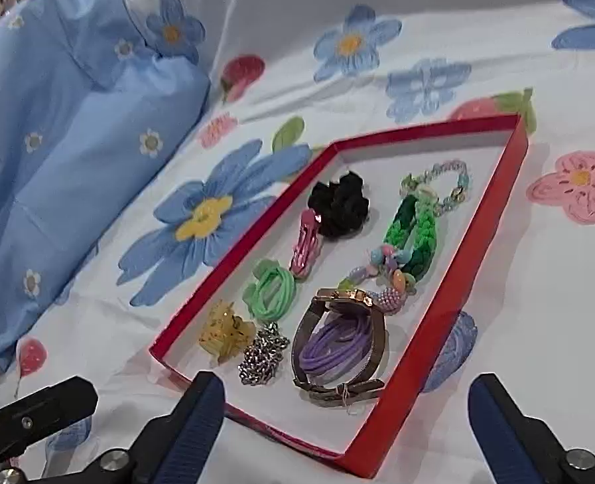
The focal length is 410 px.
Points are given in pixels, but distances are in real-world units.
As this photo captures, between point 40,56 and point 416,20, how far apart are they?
0.793 m

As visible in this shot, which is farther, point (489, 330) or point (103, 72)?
point (103, 72)

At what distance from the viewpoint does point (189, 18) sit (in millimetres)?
694

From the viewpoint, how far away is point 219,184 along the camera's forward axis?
0.540 m

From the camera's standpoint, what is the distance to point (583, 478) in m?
0.056

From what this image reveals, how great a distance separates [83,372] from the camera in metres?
0.365

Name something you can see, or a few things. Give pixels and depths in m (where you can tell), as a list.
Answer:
- red tray [474, 253]: 0.219 m
- watch [341, 346]: 0.223 m
- blue pillow [36, 160]: 0.706 m
- pink clip [305, 240]: 0.327 m
- green braided bracelet [418, 230]
- silver chain [263, 357]

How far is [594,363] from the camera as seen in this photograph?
0.467 feet

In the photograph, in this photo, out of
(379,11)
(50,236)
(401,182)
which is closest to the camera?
(401,182)

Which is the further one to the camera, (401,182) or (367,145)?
(367,145)

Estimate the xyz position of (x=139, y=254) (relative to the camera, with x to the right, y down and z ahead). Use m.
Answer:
(-0.213, 0.014, 0.522)

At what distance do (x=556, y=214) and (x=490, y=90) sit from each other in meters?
0.199

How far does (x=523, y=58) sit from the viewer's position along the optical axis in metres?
0.361

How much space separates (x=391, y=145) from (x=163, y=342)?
27.8cm

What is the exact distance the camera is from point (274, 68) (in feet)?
2.154

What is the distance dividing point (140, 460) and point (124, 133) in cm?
69.6

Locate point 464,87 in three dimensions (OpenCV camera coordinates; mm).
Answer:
(178, -172, 399)

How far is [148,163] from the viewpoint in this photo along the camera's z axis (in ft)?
2.231
